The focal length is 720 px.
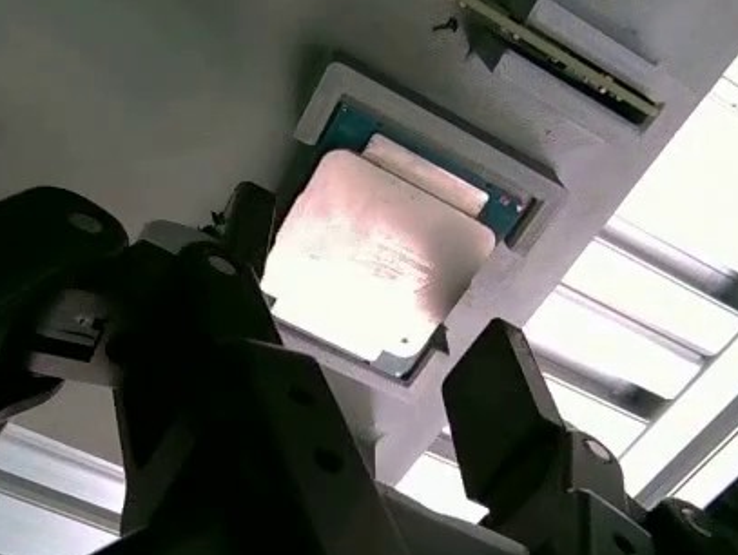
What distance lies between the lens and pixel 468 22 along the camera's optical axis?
0.15m

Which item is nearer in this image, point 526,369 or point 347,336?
point 526,369

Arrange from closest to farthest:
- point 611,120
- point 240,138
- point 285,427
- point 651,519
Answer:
1. point 285,427
2. point 651,519
3. point 611,120
4. point 240,138

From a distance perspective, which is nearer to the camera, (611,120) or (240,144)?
(611,120)

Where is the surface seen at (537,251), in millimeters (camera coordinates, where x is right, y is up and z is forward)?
(40, 6, 176)

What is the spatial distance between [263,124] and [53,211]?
6.5 cm

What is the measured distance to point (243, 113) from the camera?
160 mm

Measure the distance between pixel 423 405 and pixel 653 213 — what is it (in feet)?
0.25

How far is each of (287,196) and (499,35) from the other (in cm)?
5.8

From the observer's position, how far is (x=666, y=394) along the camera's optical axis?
20.6 centimetres

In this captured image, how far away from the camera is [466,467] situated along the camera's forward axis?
0.448 feet

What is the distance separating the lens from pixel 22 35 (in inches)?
5.94

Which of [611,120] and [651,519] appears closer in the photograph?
[651,519]

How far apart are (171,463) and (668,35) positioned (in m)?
0.13

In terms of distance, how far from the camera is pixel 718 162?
0.17m

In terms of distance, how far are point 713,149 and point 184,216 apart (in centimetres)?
12.4

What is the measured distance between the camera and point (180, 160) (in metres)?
0.16

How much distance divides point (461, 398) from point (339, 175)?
53 millimetres

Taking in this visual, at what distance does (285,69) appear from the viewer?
0.16m

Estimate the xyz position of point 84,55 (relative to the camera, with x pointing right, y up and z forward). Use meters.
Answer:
(-0.061, 0.047, 0.153)

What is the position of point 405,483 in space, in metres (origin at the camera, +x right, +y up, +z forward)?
(0.011, -0.064, 0.221)

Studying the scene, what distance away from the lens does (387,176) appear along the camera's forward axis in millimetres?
152

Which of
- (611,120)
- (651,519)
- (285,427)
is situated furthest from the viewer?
(611,120)
